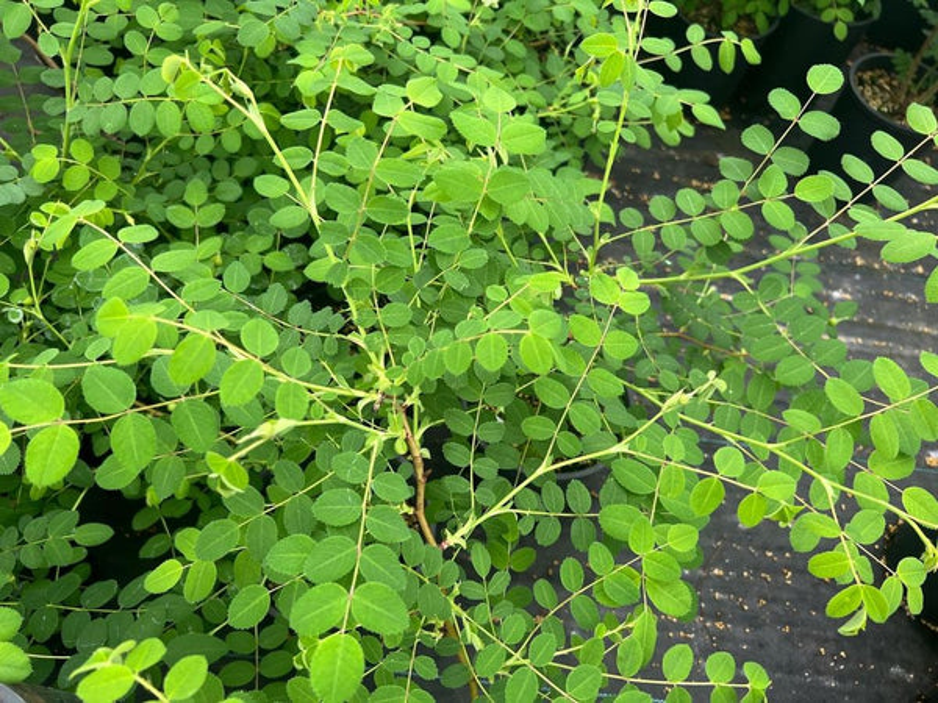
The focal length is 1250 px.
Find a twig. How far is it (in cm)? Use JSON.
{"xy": [419, 478], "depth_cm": 98.7}
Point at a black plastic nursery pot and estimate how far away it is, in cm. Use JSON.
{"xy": [862, 125], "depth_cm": 162.6}
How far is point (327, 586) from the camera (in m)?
0.86
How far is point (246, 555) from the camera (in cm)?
94.1
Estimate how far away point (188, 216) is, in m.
1.08
